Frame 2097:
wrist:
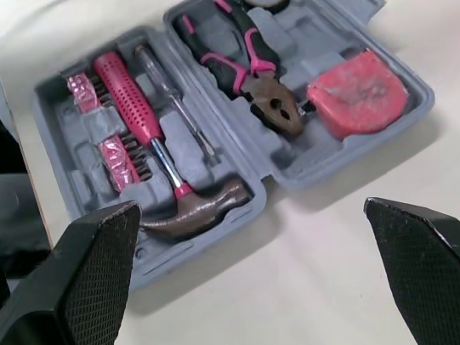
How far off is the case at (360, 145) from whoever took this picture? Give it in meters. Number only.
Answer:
0.210
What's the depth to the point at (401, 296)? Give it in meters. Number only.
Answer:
0.083
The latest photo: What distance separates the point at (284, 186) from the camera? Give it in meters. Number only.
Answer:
0.207
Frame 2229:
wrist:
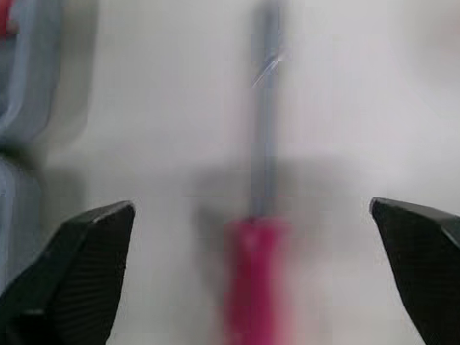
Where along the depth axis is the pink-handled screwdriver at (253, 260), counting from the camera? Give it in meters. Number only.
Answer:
0.116
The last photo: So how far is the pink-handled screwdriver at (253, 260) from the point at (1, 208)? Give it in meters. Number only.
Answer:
0.096
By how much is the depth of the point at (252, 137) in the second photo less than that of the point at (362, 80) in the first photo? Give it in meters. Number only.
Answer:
0.098
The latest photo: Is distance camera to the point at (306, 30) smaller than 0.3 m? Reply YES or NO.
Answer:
YES
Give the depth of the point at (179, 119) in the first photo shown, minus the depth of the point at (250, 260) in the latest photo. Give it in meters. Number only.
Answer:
0.129
